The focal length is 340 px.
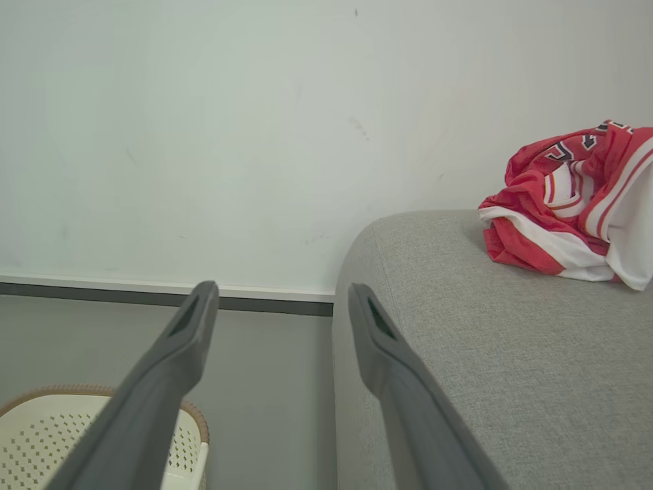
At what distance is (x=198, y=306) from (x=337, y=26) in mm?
524

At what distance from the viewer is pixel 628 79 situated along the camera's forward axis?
53.9 cm

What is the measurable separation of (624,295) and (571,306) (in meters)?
0.052

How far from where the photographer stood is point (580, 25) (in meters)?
0.500

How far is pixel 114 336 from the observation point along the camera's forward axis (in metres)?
0.650

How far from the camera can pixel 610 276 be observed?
319 millimetres

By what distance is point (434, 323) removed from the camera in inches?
11.83

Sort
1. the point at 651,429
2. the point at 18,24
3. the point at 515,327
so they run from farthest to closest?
the point at 18,24 > the point at 515,327 > the point at 651,429

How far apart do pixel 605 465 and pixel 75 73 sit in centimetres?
76.0

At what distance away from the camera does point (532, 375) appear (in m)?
0.244

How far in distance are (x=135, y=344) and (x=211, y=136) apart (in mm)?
441

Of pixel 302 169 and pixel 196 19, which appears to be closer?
pixel 196 19

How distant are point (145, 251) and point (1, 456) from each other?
1.346ft

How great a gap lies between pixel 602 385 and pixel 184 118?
0.606 metres

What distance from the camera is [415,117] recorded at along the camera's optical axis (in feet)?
1.833

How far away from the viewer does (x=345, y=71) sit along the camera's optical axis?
0.520 metres

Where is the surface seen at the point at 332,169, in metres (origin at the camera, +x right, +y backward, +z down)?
(0.009, -0.599, -0.133)

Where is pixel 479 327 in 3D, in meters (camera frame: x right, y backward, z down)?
(0.123, -0.287, 0.067)

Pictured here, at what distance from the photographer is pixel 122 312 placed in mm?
712

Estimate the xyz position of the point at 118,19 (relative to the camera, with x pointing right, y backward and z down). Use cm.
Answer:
(-31.6, -46.3, -34.5)

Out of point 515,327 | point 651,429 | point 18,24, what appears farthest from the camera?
point 18,24

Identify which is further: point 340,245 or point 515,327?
point 340,245

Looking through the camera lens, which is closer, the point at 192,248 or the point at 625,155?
the point at 625,155
